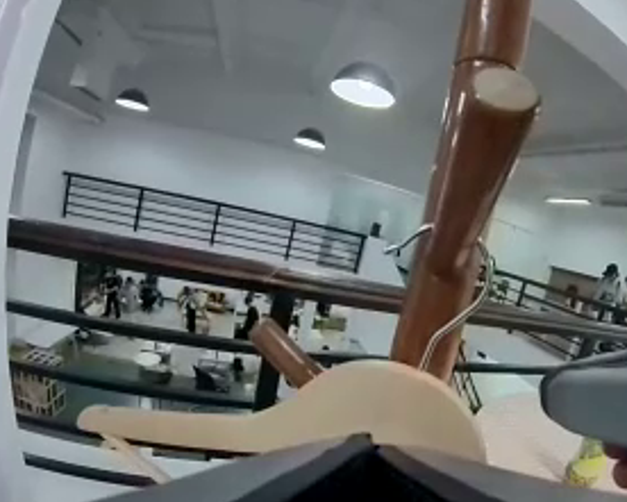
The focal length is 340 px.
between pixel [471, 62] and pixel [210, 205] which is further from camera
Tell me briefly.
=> Pixel [210, 205], I'd say.
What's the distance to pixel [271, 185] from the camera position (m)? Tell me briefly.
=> About 7.07 m.
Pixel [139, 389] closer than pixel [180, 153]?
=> yes
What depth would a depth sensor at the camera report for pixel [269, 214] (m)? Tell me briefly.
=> The camera is 7.09 m from pixel [269, 214].
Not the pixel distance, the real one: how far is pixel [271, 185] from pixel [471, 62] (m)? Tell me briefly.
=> About 7.11 m, straight-line.
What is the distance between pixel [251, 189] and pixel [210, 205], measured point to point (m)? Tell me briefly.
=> The distance is about 0.90 m.
